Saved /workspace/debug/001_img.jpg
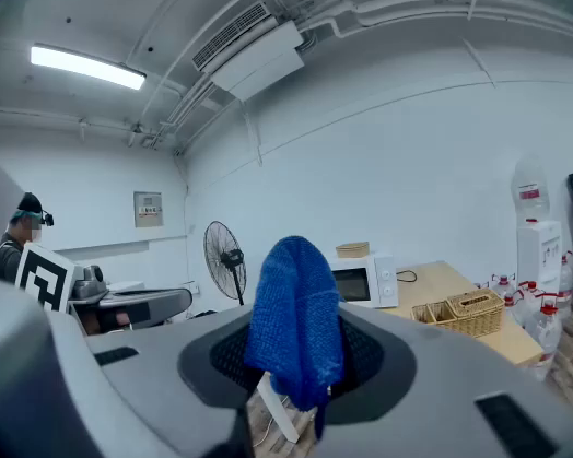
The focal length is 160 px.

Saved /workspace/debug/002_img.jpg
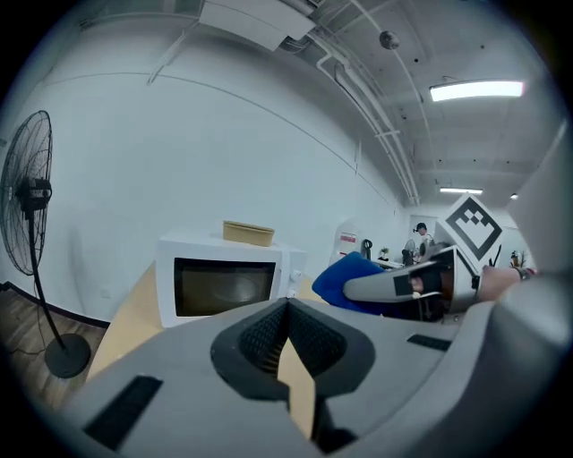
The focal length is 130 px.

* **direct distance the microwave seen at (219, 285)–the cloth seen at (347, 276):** 0.31 metres
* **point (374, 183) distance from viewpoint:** 2.31 metres
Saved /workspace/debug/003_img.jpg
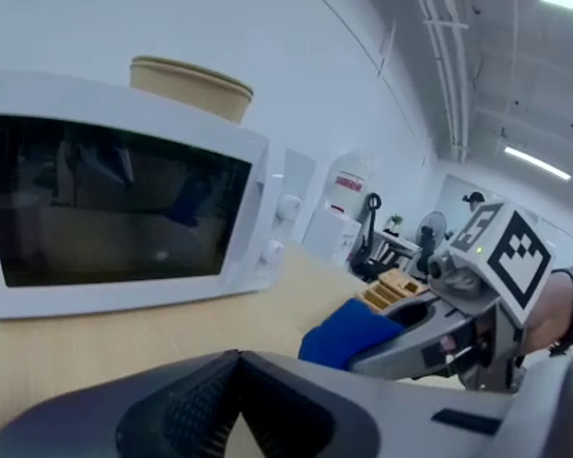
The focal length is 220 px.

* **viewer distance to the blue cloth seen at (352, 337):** 0.17 metres
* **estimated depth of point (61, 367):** 0.11 metres
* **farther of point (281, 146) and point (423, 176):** point (423, 176)
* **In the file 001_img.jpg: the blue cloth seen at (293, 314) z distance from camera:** 0.08 metres
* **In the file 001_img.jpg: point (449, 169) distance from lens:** 0.92 metres
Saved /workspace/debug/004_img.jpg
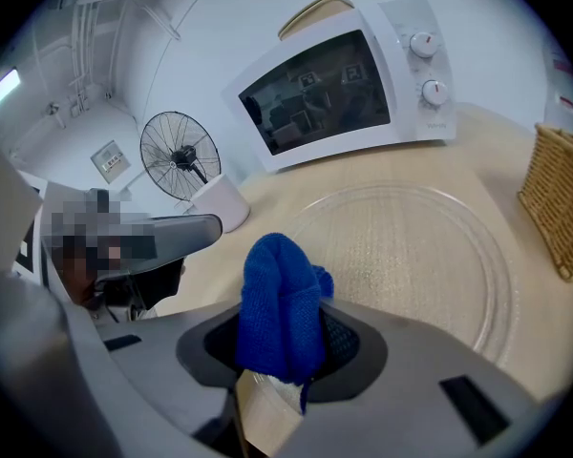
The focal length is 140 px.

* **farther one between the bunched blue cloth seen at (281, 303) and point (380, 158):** point (380, 158)
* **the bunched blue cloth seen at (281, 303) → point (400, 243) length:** 0.12 metres
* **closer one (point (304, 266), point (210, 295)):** point (304, 266)
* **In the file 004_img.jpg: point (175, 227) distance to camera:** 0.08 metres
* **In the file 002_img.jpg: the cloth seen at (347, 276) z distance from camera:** 0.16 metres
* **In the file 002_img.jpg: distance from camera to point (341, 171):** 1.68 metres
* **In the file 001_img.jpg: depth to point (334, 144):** 1.42 metres
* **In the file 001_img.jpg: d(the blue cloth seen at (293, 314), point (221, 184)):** 2.51 metres
